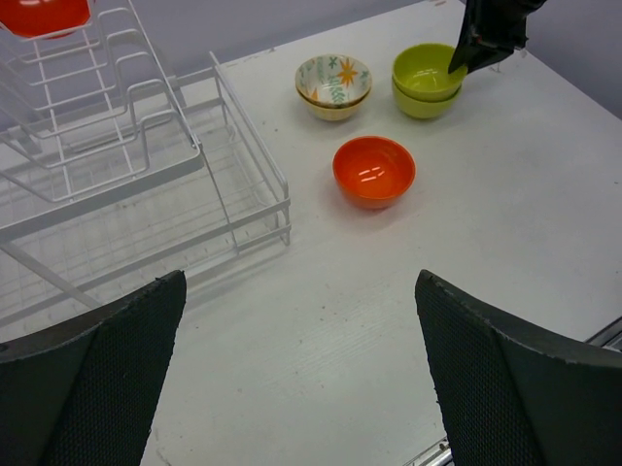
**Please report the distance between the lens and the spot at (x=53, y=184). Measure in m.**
Approx. 0.561 meters.

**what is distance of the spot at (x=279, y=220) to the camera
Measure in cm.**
Approx. 53.2 centimeters.

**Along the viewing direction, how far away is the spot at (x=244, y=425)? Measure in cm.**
Approx. 40.2 centimeters.

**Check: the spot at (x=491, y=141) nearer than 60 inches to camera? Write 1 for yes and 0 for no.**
1

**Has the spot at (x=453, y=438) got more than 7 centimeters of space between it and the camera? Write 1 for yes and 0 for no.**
1

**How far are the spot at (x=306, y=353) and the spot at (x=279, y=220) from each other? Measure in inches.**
Approx. 7.4 inches.

